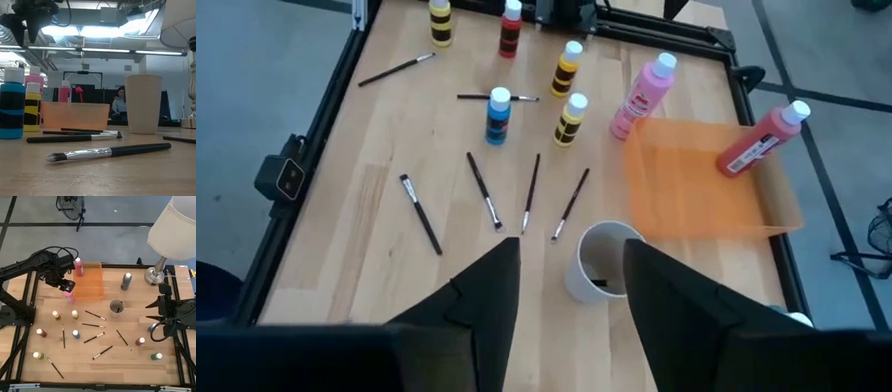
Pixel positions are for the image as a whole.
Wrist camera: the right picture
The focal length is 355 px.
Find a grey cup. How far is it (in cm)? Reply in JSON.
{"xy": [598, 261], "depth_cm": 48.1}
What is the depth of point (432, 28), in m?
0.605
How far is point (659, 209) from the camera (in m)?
0.573
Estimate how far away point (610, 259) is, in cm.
46.0
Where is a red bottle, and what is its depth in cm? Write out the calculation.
Position in the image: (761, 137)
Edge pixels: (753, 126), (773, 150)
Apparent span = sqrt((773 - 753)^2 + (150 - 126)^2) = 31 px
Real span: about 4.9 cm
Depth = focal length * real span / apparent span = 355 * 4.9 / 31 = 56.1 cm
